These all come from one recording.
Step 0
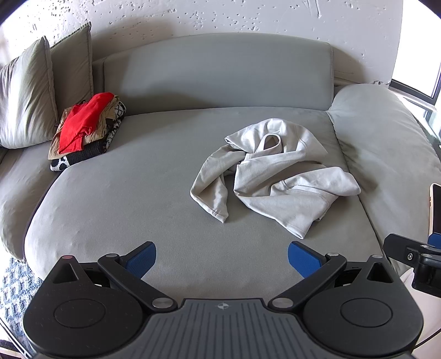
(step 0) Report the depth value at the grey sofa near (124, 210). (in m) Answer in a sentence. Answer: The camera is separated from the grey sofa near (124, 210) by 0.348 meters.
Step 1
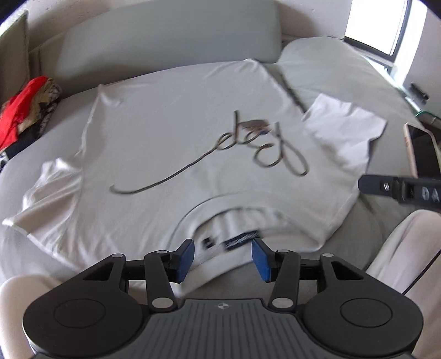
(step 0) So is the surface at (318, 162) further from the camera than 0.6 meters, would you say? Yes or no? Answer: no
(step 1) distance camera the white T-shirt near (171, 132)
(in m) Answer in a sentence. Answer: From the lens, the white T-shirt near (171, 132) is about 0.309 meters away.
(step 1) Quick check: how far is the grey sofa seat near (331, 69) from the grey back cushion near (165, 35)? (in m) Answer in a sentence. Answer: Measured in 3D, the distance from the grey sofa seat near (331, 69) to the grey back cushion near (165, 35) is 0.478 meters.
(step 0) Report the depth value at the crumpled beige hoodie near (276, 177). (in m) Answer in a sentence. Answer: The camera sees the crumpled beige hoodie near (276, 177) at a depth of 0.357 meters.
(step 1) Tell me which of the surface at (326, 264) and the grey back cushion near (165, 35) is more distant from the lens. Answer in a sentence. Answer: For the surface at (326, 264) versus the grey back cushion near (165, 35), the deeper object is the grey back cushion near (165, 35).
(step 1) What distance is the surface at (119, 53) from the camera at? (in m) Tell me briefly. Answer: The surface at (119, 53) sits 0.462 meters from the camera.
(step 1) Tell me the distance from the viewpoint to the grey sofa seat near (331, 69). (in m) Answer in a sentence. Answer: The camera's distance to the grey sofa seat near (331, 69) comes out to 0.391 meters.
